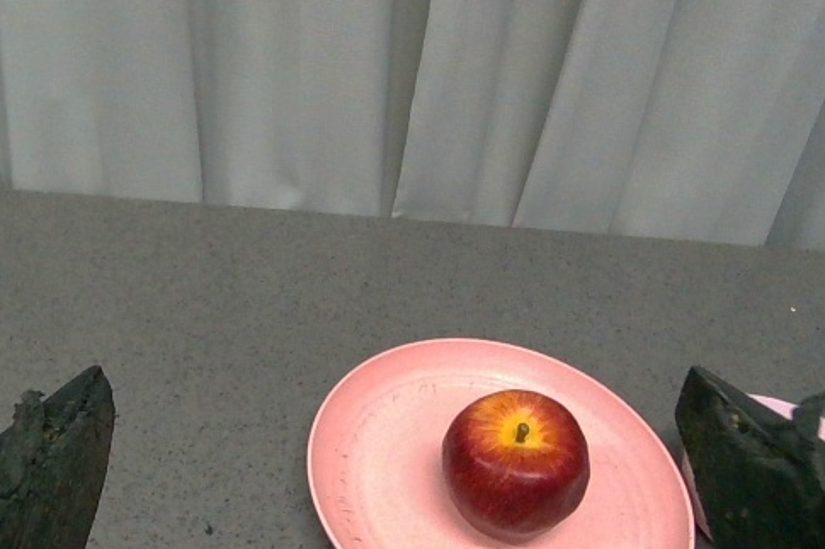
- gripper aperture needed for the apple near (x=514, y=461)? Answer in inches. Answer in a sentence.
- The apple near (x=514, y=461) has a width of 3.1 in.
